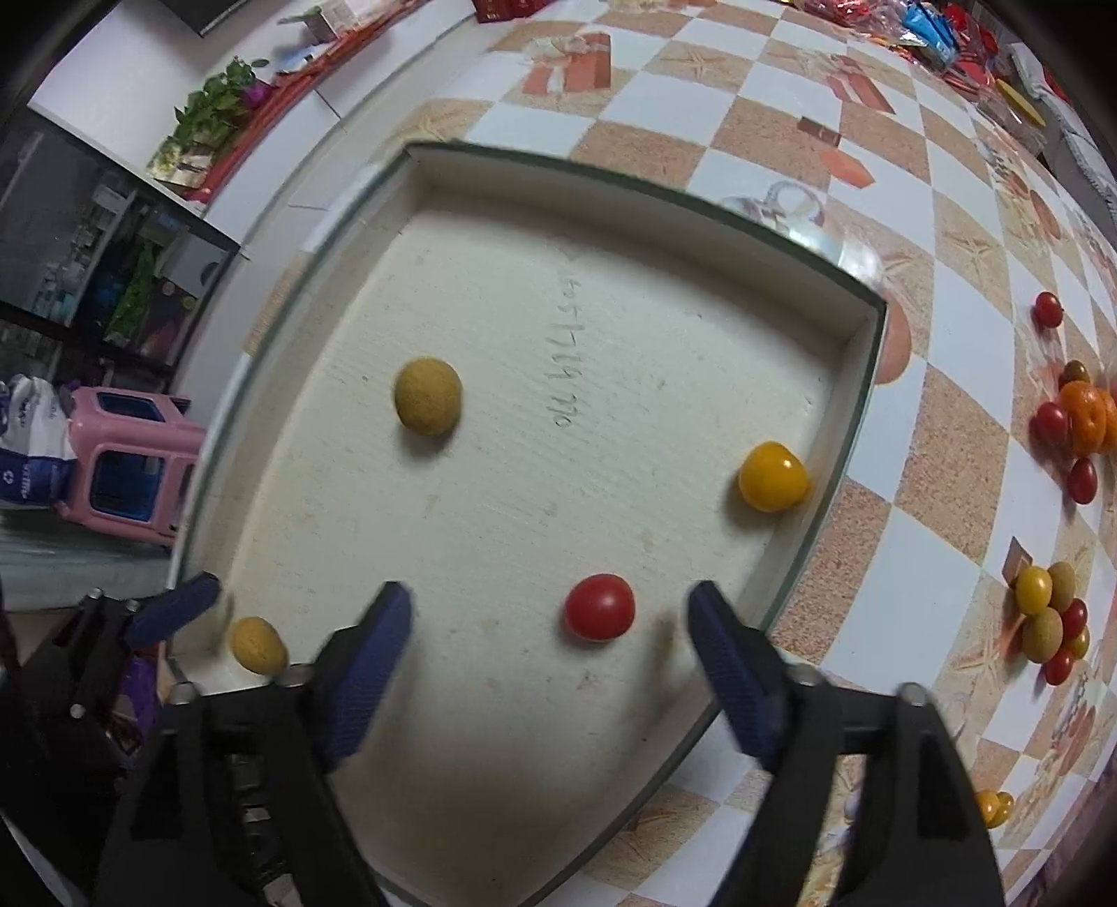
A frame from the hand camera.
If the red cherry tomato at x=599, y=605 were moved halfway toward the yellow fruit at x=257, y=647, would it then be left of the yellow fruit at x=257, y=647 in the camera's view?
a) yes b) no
b)

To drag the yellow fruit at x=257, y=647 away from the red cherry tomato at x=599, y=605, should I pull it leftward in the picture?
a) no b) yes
b)

